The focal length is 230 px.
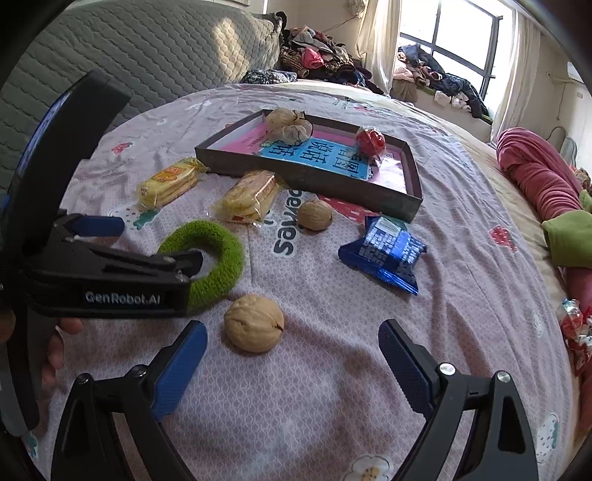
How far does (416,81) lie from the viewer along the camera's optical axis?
1.675 meters

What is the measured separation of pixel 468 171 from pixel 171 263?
2.028 feet

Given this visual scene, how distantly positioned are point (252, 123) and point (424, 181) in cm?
33.6

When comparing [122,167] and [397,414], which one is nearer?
[397,414]

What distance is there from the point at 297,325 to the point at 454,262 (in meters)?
0.181

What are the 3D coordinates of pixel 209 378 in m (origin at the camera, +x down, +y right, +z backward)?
(0.068, -0.048, -0.110)

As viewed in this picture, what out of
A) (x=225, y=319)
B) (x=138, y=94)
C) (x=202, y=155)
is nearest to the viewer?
(x=225, y=319)

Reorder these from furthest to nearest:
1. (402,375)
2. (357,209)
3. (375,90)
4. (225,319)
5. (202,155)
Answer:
(375,90), (202,155), (357,209), (225,319), (402,375)

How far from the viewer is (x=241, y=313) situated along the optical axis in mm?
119

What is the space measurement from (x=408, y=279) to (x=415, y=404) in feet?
0.358

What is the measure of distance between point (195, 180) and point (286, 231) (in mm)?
143

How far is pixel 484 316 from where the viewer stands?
151 millimetres

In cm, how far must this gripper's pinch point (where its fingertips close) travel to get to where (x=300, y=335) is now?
1.2

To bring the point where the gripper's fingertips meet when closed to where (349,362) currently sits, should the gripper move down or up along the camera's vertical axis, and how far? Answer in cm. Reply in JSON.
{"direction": "down", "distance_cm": 2.6}

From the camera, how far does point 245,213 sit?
193mm

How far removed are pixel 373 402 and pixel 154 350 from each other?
0.449ft

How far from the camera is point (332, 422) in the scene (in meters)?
0.100

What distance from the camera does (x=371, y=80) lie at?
63.40 inches

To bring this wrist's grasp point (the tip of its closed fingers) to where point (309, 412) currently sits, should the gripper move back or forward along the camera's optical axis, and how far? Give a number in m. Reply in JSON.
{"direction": "back", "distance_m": 0.026}

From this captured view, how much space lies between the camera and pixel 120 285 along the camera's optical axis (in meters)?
0.077

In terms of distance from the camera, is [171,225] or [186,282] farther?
[171,225]

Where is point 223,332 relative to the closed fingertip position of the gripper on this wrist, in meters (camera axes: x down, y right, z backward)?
(0.009, -0.045, -0.001)

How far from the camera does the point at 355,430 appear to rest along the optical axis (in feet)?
0.317

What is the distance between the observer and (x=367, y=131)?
12.01 inches

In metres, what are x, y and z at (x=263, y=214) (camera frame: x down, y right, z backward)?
(-0.042, -0.029, -0.211)

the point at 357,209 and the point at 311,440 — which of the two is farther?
the point at 357,209

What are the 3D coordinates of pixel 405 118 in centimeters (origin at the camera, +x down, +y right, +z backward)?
(-52.8, 41.8, -65.9)
